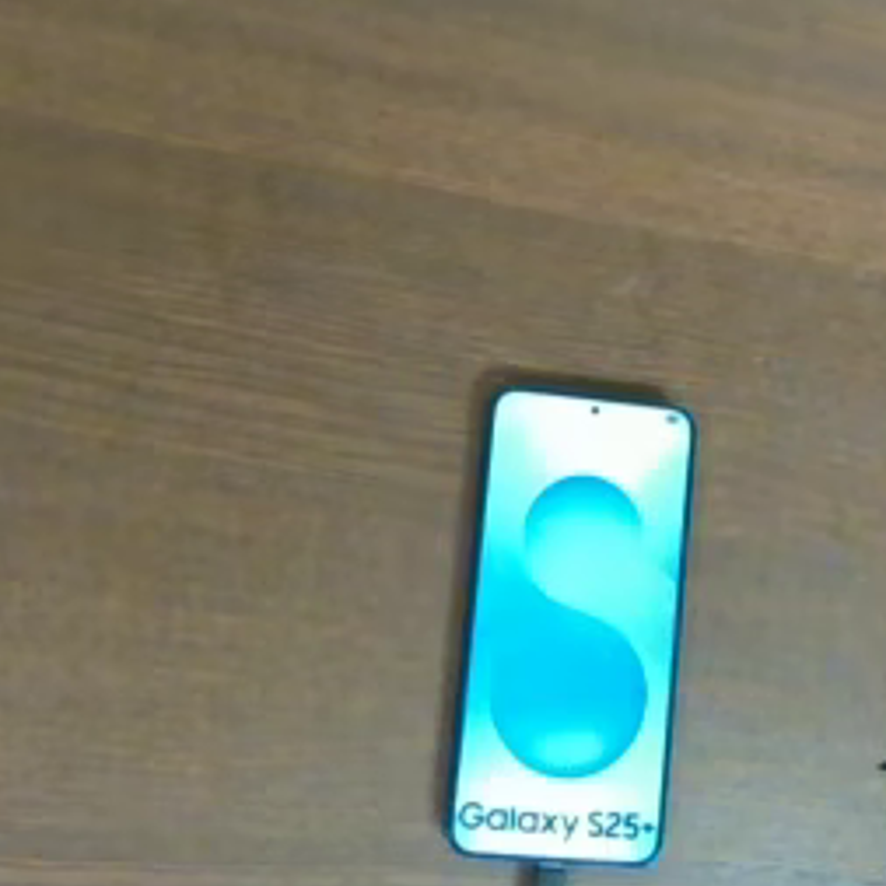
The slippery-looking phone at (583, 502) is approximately 3 in in width.
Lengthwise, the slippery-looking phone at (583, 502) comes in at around 6 in.
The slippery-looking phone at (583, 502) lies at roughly 16 in from the camera.
